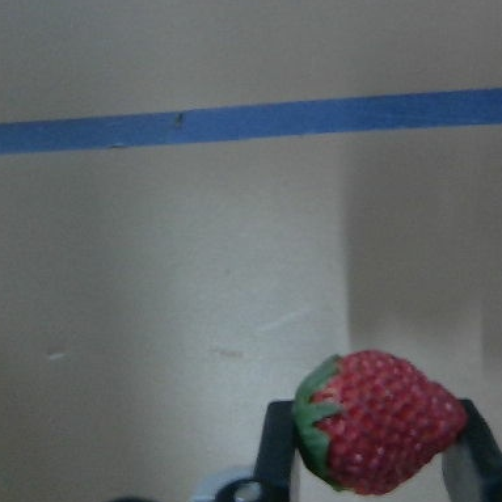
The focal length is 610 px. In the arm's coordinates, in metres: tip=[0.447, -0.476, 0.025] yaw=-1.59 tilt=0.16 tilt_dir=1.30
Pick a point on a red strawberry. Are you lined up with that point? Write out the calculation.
Red strawberry: at (372, 420)
Spot straight below the gripper: (370, 437)
Offset right in the picture ≈ 0.004 m
Offset up in the picture ≈ 0.015 m
Picture right, in the arm's axes = (cos(yaw), sin(yaw)) = (cos(-1.59), sin(-1.59)) = (-0.019, -1.000)
Picture up, in the arm's axes = (-sin(yaw), cos(yaw)) = (1.000, -0.019)
Move = offset right · picture right + offset up · picture up = 0.004 · (-0.019, -1.000) + 0.015 · (1.000, -0.019) = (0.015, -0.004) m
Target = tip + move = (0.447, -0.476) + (0.015, -0.004) = (0.462, -0.480) m
Length of the move = √(0.015² + (-0.004)²) = 0.016 m
Lined up (within 0.02 m)? 0.016 < 0.02, so yes
